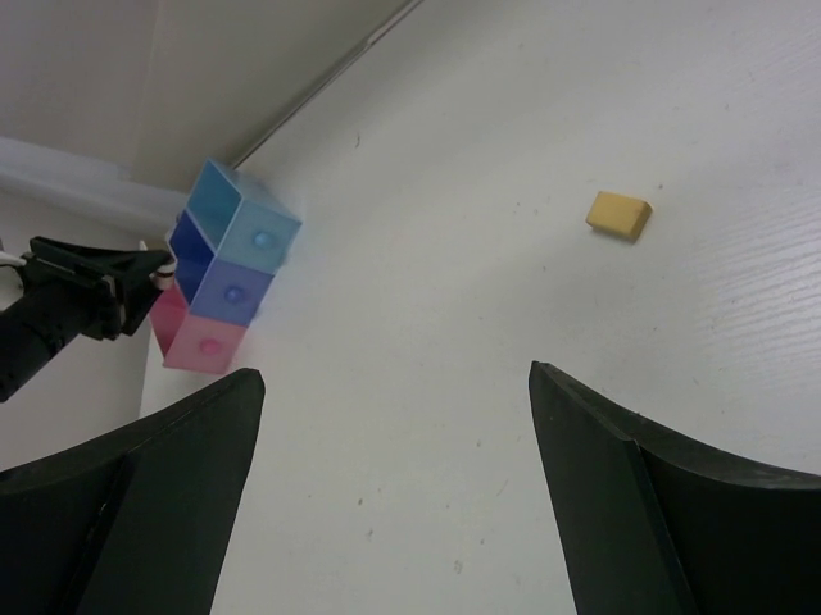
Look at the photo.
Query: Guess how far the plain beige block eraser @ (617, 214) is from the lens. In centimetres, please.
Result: 30.7 centimetres
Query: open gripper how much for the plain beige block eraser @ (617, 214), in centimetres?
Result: 3.3 centimetres
